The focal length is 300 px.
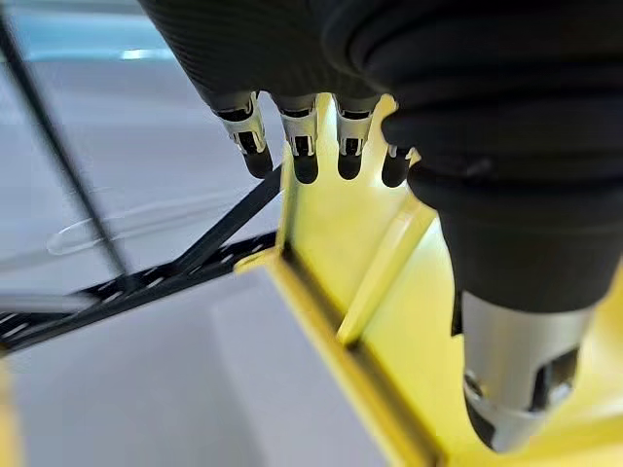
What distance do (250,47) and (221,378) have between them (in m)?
0.70

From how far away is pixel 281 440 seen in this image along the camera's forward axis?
0.61 metres

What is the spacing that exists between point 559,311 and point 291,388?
69.0 centimetres

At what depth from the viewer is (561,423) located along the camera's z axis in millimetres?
222

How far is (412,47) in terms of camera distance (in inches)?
2.05

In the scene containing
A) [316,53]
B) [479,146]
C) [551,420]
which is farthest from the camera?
[551,420]

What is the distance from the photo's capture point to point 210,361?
2.217ft

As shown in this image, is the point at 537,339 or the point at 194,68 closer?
the point at 537,339

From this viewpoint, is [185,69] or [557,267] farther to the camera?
[185,69]

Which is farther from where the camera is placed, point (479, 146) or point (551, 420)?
point (551, 420)

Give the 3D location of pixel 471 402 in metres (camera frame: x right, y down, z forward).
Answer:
(0.038, 0.038, 0.076)

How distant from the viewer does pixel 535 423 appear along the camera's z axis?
68 millimetres

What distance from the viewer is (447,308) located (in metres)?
0.26

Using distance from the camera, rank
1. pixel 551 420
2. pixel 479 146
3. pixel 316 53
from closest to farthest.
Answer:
pixel 479 146
pixel 316 53
pixel 551 420

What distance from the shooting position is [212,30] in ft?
0.23

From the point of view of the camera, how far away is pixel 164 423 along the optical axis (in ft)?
1.95

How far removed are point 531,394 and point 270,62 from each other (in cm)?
9.8

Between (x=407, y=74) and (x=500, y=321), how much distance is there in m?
0.05

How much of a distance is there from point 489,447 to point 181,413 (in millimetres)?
673

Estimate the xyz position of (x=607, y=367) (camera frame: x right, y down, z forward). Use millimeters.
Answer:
(181, 73, 189)

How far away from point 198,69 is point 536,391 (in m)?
0.11

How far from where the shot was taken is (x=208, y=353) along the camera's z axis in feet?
2.25

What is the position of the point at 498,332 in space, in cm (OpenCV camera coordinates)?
(3.8, 1.7, 6.5)
